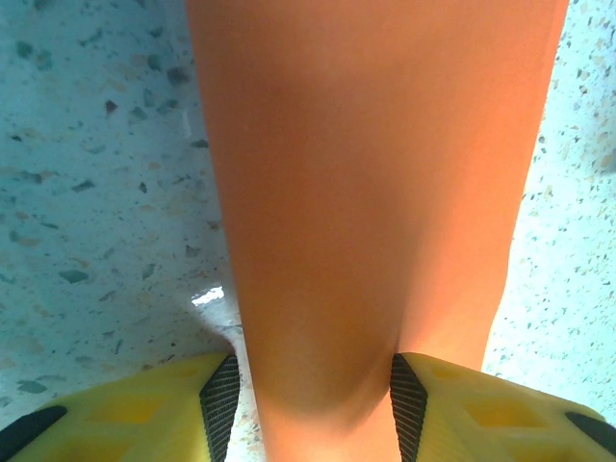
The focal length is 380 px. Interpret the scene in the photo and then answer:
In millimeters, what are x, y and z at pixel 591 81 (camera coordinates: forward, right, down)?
(99, 76, -40)

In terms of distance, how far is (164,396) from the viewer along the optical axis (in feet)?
0.222

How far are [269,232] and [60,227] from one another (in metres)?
0.037

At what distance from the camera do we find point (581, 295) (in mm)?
148

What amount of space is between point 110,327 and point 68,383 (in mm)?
16

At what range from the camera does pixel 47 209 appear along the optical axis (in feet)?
0.204

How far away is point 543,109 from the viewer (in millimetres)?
96

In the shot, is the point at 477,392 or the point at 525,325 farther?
the point at 525,325

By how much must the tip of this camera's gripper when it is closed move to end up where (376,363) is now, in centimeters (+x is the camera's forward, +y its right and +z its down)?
(1.5, 1.9, 0.4)

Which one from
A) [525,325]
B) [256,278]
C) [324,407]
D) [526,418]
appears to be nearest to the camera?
[526,418]

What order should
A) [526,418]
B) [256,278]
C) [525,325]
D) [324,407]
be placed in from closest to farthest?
[526,418], [256,278], [324,407], [525,325]

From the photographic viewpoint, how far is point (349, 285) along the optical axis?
0.092m

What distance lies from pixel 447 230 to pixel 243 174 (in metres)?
0.057

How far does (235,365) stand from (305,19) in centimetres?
7.7

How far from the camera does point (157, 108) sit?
6.2cm

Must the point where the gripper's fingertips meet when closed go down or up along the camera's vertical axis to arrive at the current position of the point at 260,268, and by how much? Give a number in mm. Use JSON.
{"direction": "up", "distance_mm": 26}

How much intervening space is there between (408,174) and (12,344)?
0.087 metres

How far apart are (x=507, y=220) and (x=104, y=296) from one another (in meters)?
0.106

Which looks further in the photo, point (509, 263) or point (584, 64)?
point (509, 263)

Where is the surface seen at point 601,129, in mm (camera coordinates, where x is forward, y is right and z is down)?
(109, 86, -30)

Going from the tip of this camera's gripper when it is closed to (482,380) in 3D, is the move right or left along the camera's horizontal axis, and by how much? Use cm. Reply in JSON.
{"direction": "right", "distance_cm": 3.3}

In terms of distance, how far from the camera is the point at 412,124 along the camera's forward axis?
0.081 m

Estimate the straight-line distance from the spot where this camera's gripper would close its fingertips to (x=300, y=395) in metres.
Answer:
0.015

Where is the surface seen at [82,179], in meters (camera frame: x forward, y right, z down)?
(0.062, -0.038, -0.009)

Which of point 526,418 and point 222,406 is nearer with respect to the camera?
point 526,418

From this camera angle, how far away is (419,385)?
73 millimetres

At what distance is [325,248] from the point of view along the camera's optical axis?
8.5 centimetres
